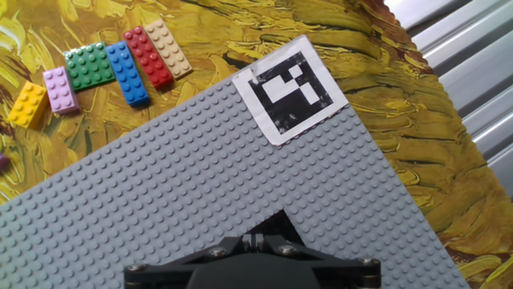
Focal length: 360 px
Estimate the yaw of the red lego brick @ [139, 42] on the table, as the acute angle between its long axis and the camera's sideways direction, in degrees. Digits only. 58
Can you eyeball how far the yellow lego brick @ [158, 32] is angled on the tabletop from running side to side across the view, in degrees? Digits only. 58
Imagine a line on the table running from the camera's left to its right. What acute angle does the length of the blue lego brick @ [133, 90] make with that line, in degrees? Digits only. 67
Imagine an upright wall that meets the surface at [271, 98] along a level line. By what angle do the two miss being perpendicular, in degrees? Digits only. 1
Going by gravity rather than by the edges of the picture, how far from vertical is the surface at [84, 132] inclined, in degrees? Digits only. 90
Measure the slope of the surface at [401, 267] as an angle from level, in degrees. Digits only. 1
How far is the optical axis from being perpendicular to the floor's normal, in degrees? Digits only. 81
